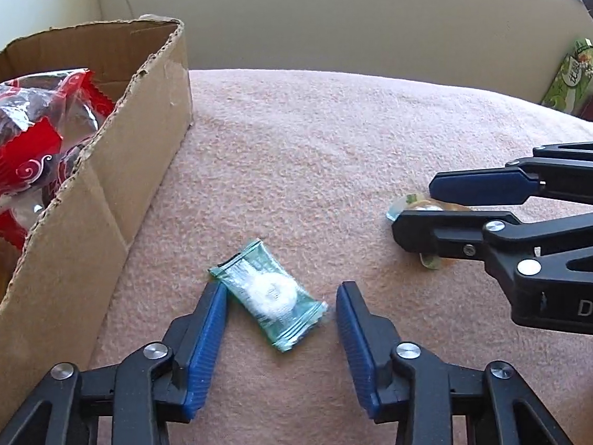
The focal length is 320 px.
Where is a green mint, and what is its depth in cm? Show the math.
Position in the image: (270, 300)
Endpoints: (248, 311), (287, 273)
Apparent size = √((287 - 248)² + (311 - 273)²) = 54 px
Actual size ≈ 2.1 cm
Distance from the camera = focal length · actual size / apparent size = 320 · 2.1 / 54 = 12.4 cm
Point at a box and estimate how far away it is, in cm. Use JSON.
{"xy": [100, 194], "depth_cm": 9.3}
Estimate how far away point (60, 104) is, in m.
0.106
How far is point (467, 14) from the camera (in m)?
0.536
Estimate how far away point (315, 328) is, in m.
0.119
